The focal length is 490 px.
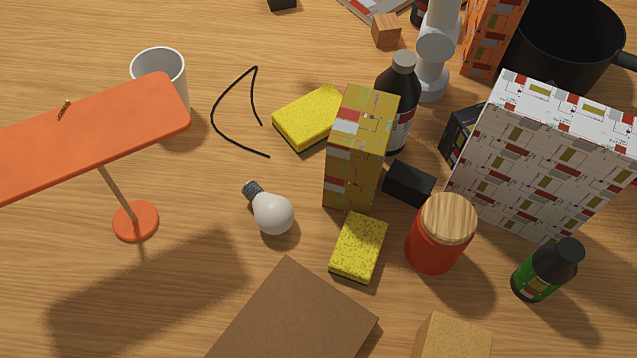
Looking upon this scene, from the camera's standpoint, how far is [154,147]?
743 mm

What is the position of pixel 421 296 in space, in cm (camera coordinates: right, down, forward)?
(13.3, 15.2, 63.7)

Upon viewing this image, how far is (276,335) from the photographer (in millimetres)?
585

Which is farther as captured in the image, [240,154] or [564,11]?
[564,11]

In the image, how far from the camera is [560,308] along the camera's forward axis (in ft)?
2.079

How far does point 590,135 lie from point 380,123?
0.218 meters

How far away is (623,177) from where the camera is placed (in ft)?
1.685

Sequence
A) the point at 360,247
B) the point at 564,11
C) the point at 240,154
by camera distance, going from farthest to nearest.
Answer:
the point at 564,11 > the point at 240,154 > the point at 360,247

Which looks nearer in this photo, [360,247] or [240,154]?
[360,247]

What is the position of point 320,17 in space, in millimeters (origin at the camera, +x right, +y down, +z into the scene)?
(3, -295, 899)

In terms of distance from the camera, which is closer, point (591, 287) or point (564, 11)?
point (591, 287)

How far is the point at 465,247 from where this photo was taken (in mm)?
580

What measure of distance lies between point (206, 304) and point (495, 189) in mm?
395

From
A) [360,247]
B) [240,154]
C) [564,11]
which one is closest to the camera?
[360,247]

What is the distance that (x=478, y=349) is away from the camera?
0.519m

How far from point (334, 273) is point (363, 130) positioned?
0.642ft

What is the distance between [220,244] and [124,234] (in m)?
0.129

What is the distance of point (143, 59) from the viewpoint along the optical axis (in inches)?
27.88

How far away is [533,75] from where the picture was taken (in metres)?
0.774

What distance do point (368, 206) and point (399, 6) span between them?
1.431 feet

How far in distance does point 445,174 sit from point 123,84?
456 mm

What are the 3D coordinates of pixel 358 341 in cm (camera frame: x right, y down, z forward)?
(4.7, 19.3, 58.4)

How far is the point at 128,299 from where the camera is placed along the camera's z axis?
624 mm
